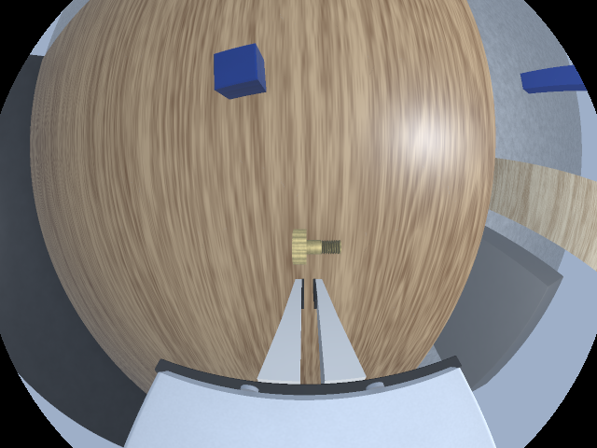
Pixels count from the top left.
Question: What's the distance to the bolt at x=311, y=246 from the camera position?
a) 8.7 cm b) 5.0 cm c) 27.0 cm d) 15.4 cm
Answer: d)

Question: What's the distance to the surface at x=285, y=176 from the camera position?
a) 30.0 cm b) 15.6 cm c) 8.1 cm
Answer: b)

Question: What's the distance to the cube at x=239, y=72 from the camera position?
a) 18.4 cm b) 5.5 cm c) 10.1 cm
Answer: c)

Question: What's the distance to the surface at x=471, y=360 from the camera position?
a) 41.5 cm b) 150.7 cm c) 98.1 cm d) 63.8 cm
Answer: d)

